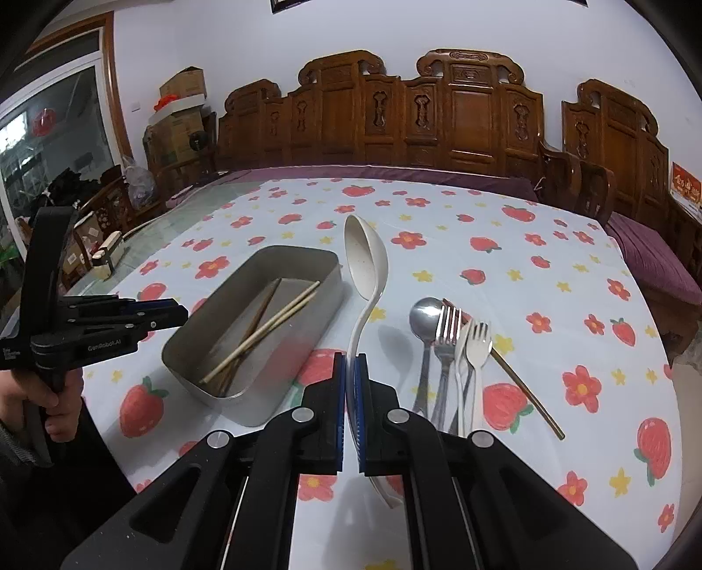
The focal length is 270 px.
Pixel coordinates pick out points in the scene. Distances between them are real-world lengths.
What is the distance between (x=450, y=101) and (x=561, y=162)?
0.66 m

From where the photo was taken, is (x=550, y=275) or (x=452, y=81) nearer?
(x=550, y=275)

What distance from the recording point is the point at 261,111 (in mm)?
1418

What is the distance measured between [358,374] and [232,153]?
2083 mm

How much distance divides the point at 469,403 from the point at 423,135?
1277mm

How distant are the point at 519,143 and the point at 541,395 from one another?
1.22 meters

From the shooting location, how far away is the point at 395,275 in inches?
14.12

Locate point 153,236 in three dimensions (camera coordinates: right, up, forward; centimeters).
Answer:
(-59.0, 17.8, 64.5)

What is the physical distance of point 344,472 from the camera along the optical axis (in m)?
0.18

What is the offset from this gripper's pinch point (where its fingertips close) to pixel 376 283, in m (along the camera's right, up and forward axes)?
(0.014, 0.044, 0.021)

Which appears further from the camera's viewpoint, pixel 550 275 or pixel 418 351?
pixel 550 275

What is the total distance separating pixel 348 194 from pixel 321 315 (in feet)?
1.43

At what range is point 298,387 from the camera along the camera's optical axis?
24.4 cm

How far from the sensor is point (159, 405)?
0.23 meters

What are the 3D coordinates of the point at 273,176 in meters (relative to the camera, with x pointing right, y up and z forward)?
(-0.416, 0.663, 1.353)

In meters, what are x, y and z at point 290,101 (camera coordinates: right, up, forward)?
(-0.360, 1.192, 1.311)

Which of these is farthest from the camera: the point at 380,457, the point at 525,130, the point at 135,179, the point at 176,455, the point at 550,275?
the point at 135,179

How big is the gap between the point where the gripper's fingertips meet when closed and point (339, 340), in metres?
0.16

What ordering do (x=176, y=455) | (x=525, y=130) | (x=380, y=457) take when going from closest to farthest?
(x=380, y=457) → (x=176, y=455) → (x=525, y=130)

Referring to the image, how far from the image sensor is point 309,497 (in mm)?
163

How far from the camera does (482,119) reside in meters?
0.94

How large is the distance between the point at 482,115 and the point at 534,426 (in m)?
1.29

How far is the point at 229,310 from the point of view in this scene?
0.31 m

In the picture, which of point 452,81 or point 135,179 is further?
point 135,179

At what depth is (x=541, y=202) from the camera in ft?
2.61

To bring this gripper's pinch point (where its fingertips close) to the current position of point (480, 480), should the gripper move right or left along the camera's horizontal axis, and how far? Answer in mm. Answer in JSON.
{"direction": "right", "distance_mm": 33}

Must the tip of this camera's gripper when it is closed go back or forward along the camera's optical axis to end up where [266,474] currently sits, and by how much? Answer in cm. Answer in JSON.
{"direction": "back", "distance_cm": 7.5}
